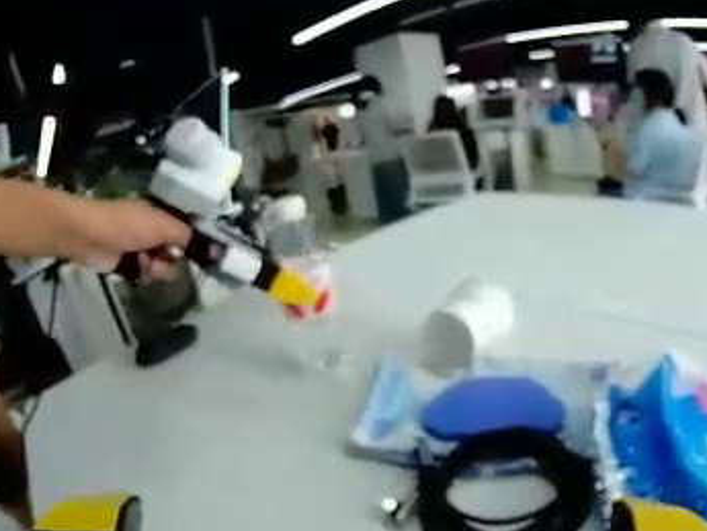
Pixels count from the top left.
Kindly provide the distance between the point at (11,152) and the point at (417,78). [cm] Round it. Close to 464 cm.
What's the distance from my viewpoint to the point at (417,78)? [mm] About 4956 mm.
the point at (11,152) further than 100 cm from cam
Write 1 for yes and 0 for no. 1
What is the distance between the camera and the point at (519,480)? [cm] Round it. The camera is 24 cm from the point at (519,480).
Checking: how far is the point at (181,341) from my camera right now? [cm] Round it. I'd estimate 57 cm.
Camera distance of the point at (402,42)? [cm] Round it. I'd say 487 cm.
